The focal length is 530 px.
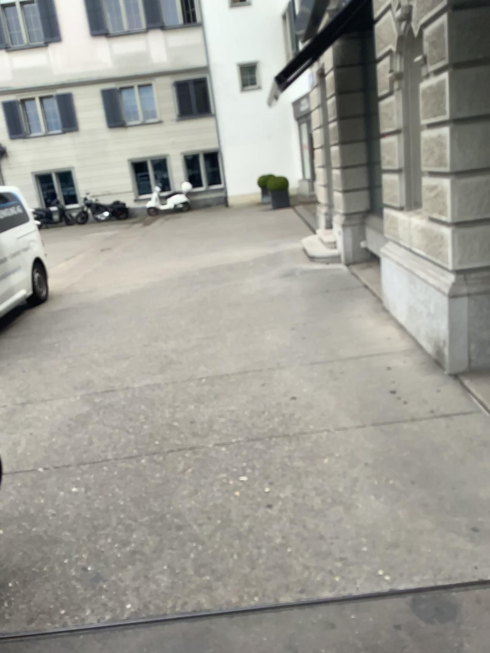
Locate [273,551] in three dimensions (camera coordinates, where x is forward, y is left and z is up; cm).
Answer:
(238, -13, -103)

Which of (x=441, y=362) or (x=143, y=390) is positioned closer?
(x=441, y=362)

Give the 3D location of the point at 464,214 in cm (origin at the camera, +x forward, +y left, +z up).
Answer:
(343, -142, 68)

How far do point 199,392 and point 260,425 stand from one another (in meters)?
0.83

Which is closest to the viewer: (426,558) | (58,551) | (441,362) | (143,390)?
(426,558)

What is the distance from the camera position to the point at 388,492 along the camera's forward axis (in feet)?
8.68

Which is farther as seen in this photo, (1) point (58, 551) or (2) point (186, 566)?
(1) point (58, 551)

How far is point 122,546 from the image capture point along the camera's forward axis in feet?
8.41

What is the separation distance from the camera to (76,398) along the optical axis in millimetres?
4473

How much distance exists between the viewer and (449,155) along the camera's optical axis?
3396mm

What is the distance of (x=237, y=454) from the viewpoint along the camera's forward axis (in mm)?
3213

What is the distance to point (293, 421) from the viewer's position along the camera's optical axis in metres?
3.52

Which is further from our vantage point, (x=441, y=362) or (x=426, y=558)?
(x=441, y=362)

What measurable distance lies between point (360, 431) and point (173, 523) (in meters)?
1.26

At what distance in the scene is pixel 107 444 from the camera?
359cm

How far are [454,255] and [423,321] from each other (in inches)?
34.1

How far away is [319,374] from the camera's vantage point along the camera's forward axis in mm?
4207

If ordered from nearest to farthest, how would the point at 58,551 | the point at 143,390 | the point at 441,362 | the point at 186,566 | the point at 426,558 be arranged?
the point at 426,558
the point at 186,566
the point at 58,551
the point at 441,362
the point at 143,390

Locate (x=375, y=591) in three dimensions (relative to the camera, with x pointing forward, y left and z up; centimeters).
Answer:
(206, -51, -105)

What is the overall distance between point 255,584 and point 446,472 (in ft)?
3.83

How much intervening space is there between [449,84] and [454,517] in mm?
2547

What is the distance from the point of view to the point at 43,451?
3.61m

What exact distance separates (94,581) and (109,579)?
7 centimetres
